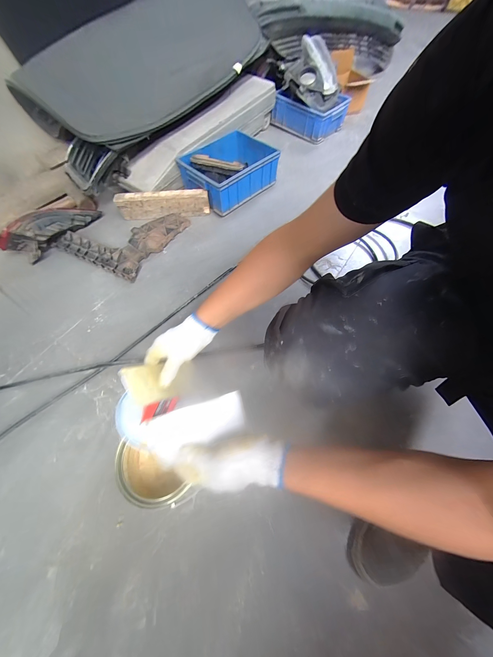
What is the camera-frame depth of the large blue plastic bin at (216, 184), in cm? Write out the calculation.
Edge pixels: (185, 189), (261, 141)
True span parallel to the image plane ≈ 39.4 cm
Span in pixels = sqrt((261 - 185)^2 + (189 - 141)^2) = 90 px
Focal length ≈ 230 px
Depth = focal length * true span / span in pixels = 230 * 39.4 / 90 = 100.7 cm
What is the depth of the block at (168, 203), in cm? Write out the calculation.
Edge pixels: (116, 207), (209, 202)
True span parallel to the image plane ≈ 38.0 cm
Span in pixels = sqrt((209 - 116)^2 + (207 - 202)^2) = 93 px
Depth = focal length * true span / span in pixels = 230 * 38.0 / 93 = 94.0 cm
